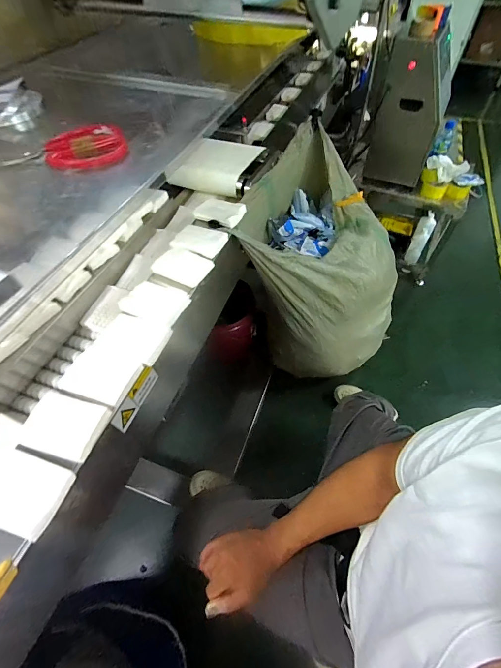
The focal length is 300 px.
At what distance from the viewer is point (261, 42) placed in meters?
0.718

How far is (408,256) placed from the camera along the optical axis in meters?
1.851

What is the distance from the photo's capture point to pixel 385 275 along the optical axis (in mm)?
1010

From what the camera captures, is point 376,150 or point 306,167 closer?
point 306,167

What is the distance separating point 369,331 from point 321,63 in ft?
4.305

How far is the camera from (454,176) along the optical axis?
1.376 m

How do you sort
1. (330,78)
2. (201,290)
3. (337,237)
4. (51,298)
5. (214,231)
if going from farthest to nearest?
(330,78), (201,290), (337,237), (214,231), (51,298)

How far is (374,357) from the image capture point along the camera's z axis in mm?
1318

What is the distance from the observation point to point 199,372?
134.5cm

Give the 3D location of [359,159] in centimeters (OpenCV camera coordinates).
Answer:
(55.9, -89.7, 153.6)

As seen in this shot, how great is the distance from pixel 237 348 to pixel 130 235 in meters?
0.784

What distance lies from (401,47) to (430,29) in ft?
0.379

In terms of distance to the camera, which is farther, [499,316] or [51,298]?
[499,316]

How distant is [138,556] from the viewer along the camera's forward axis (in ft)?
3.574

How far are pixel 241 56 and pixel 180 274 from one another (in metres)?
0.587

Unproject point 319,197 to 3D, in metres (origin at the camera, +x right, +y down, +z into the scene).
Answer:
(0.279, -0.549, 1.215)

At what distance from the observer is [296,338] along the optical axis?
107.0 cm

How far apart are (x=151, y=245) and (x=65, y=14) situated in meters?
0.467

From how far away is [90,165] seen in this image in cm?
39.1

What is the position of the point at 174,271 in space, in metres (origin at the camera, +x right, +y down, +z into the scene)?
(-0.145, -0.121, 0.592)

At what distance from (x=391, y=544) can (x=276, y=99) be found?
1508 mm

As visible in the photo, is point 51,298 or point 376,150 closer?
point 51,298

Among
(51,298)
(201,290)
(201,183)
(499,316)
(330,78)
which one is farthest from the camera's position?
(499,316)
